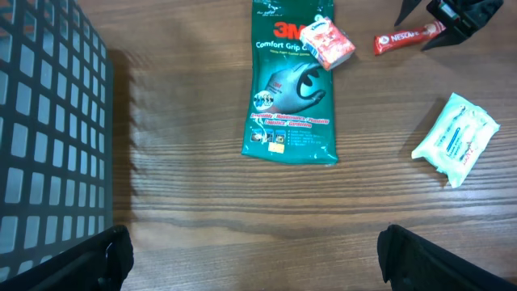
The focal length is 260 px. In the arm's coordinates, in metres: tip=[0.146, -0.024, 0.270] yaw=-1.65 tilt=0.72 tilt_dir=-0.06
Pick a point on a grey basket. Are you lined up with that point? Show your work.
Grey basket: at (56, 69)
Going straight down, the gripper lands at: (261, 223)
Gap right in the picture ~ -0.209 m
Gap up in the picture ~ 0.151 m
Picture right, in the arm's axes = (cos(yaw), sin(yaw)) = (cos(-1.65), sin(-1.65)) = (-0.079, -0.997)
Picture up, in the arm's axes = (-sin(yaw), cos(yaw)) = (0.997, -0.079)
Move = gap right * picture right + gap up * picture up = -0.209 * (-0.079, -0.997) + 0.151 * (0.997, -0.079) = (0.167, 0.196) m
Target = tip + move = (0.146, -0.024) + (0.167, 0.196) = (0.313, 0.172) m
Distance to move = sqrt(0.167**2 + 0.196**2) = 0.257 m
Lined up (within 0.02 m)? 0.257 >= 0.02, so no
